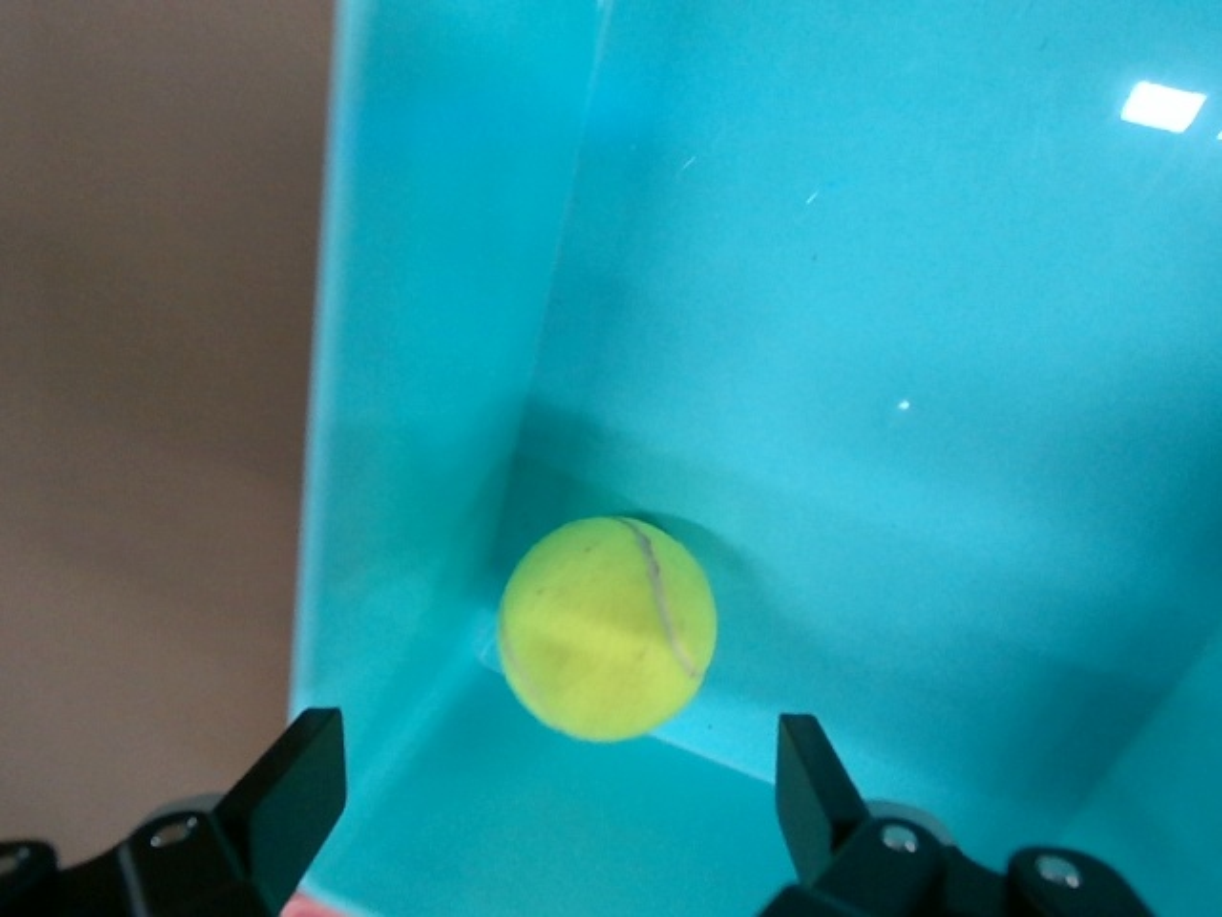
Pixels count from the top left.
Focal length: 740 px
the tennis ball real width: 7 cm.
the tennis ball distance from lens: 21 cm.
